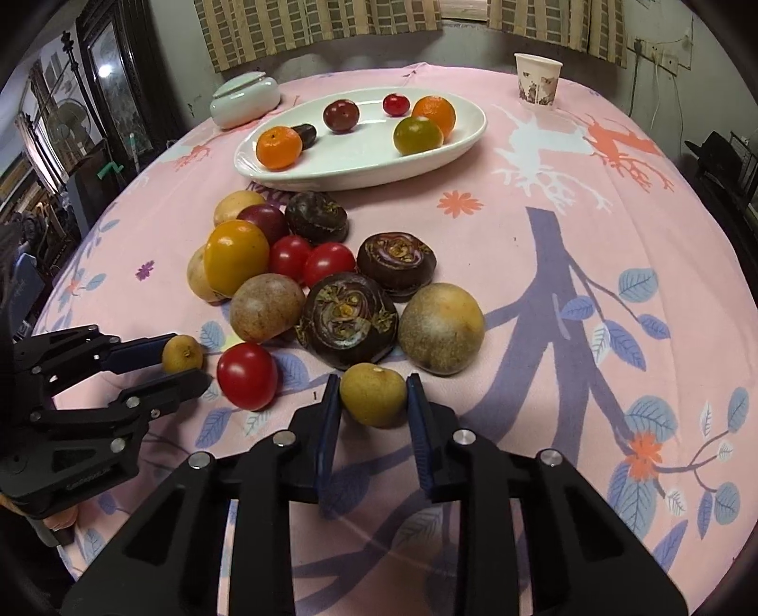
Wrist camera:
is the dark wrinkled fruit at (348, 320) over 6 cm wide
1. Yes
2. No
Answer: 2
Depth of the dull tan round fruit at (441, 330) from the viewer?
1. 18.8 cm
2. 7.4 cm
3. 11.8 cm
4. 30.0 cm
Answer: 3
